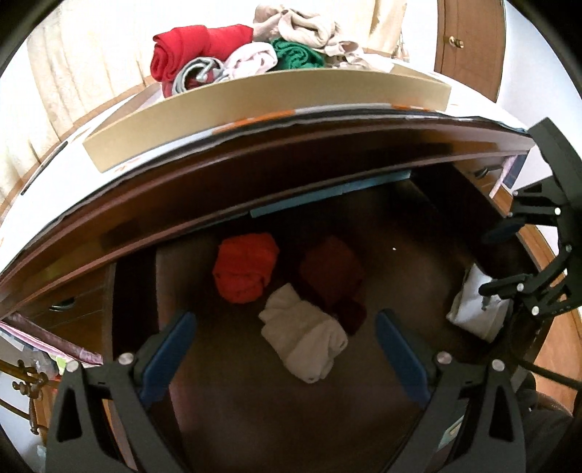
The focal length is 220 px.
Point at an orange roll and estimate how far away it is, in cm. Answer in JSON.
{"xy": [246, 267], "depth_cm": 20.4}
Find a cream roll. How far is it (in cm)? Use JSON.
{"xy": [306, 342], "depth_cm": 15.9}
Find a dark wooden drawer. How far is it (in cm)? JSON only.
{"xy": [233, 411], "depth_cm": 15.3}
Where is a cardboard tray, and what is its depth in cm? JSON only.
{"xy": [255, 106], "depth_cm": 11.5}
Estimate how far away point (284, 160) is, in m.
0.124
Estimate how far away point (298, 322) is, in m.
0.179
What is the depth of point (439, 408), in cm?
4.0
